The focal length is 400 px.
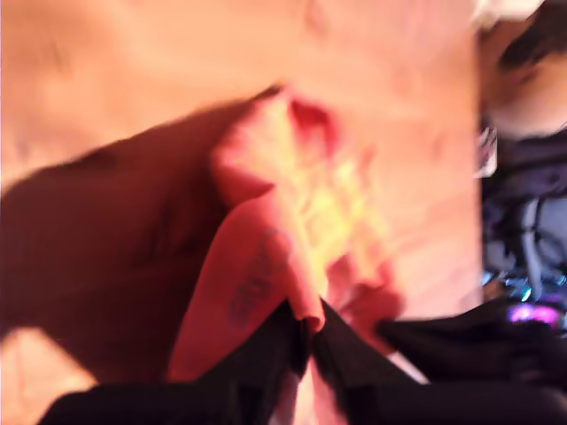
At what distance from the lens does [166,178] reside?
0.677ft

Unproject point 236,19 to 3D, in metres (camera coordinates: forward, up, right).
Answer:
(0.241, 0.120, -0.034)

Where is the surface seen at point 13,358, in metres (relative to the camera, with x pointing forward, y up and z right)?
(0.158, -0.054, -0.110)

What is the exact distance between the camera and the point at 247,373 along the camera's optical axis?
8.3 cm

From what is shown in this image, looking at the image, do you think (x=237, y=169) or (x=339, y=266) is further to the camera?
(x=339, y=266)

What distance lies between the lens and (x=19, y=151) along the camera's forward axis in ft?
0.517

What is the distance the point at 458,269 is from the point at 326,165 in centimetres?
33.0

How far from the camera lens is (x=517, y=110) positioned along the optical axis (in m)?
0.758

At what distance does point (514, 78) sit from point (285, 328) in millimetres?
792

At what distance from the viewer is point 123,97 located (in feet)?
0.618

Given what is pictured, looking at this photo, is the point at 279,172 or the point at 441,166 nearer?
the point at 279,172

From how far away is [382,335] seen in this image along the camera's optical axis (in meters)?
0.298

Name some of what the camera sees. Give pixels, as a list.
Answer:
- pinched paler band [257, 266]

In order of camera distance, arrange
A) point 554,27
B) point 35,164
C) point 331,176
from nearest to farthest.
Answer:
point 35,164 → point 331,176 → point 554,27

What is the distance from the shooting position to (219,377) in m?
0.081

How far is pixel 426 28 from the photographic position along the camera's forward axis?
1.487ft

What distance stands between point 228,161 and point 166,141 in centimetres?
3.2

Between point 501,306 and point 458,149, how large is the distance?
1.034ft
